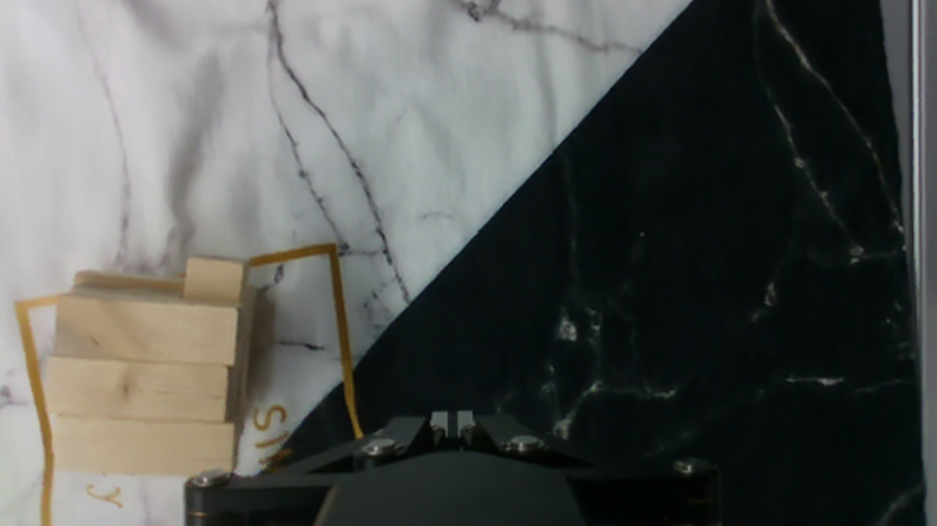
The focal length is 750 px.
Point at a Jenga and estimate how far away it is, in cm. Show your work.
Position in the image: (146, 389)
Opposite edges: (140, 473), (153, 278)
Span in pixels = sqrt((153 - 140)**2 + (473 - 278)**2) = 195 px
Actual span ~ 8.6 cm
Depth = focal length * actual span / span in pixels = 750 * 8.6 / 195 = 33.1 cm
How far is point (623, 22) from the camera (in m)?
0.422
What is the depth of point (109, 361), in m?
0.322
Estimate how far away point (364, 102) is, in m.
0.412
